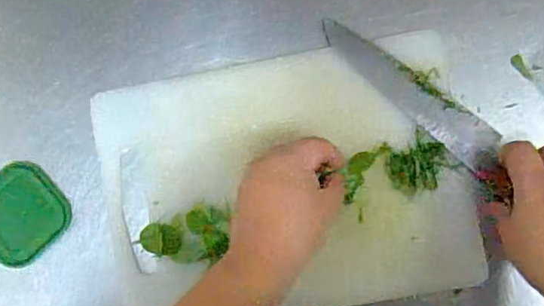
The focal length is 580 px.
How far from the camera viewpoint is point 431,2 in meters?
0.564

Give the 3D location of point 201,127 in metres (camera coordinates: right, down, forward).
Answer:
(-0.069, -0.025, 0.569)

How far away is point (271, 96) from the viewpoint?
0.575 metres

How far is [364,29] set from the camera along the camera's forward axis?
575 millimetres

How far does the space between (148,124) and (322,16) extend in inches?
8.00

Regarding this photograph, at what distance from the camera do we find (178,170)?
1.857ft

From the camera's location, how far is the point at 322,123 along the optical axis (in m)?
0.570

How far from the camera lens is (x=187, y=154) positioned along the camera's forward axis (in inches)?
22.35

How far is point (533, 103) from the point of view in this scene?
549mm

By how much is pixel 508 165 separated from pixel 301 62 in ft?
0.698

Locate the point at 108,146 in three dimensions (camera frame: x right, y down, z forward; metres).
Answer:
(-0.162, -0.006, 0.566)

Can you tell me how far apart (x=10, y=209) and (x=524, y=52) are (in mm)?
513

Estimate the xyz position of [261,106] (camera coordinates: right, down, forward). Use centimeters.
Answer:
(-1.1, -4.6, 57.5)

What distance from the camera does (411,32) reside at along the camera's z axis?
0.562 m

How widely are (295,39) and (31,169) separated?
0.293 m

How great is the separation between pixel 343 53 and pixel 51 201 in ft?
1.055

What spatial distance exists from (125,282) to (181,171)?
0.120 metres

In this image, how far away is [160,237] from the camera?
0.547 m
